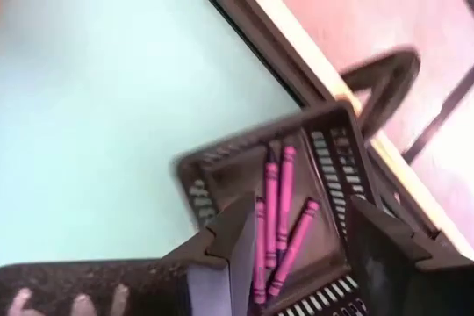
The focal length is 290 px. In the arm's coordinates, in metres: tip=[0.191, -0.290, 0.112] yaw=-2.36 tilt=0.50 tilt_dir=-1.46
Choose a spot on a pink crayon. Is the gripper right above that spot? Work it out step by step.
Pink crayon: at (271, 168)
Spot straight below the gripper: (240, 187)
Gap right in the picture ≈ 0.021 m
Gap up in the picture ≈ 0.016 m
Picture right, in the arm's axes = (cos(yaw), sin(yaw)) = (cos(-2.36), sin(-2.36)) = (-0.710, -0.704)
Picture up, in the arm's axes = (-sin(yaw), cos(yaw)) = (0.704, -0.710)
Move = gap right * picture right + gap up * picture up = 0.021 * (-0.710, -0.704) + 0.016 * (0.704, -0.710) = (-0.004, -0.026) m
New position = tip + move = (0.191, -0.290) + (-0.004, -0.026) = (0.187, -0.316) m
Distance to move = sqrt((-0.004)^2 + (-0.026)^2) = 0.026 m
Lined up (within 0.02 m)? 0.026 >= 0.02, so no
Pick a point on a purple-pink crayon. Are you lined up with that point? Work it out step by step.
Purple-pink crayon: at (312, 205)
Spot straight below the gripper: (240, 187)
Gap right in the picture ≈ 0.056 m
Gap up in the picture ≈ -0.015 m
Picture right, in the arm's axes = (cos(yaw), sin(yaw)) = (cos(-2.36), sin(-2.36)) = (-0.710, -0.704)
Picture up, in the arm's axes = (-sin(yaw), cos(yaw)) = (0.704, -0.710)
Move = gap right * picture right + gap up * picture up = 0.056 * (-0.710, -0.704) + (-0.015) * (0.704, -0.710) = (-0.050, -0.029) m
New position = tip + move = (0.191, -0.290) + (-0.050, -0.029) = (0.141, -0.319) m
Distance to move = sqrt((-0.050)^2 + (-0.029)^2) = 0.058 m
Lined up (within 0.02 m)? 0.058 >= 0.02, so no
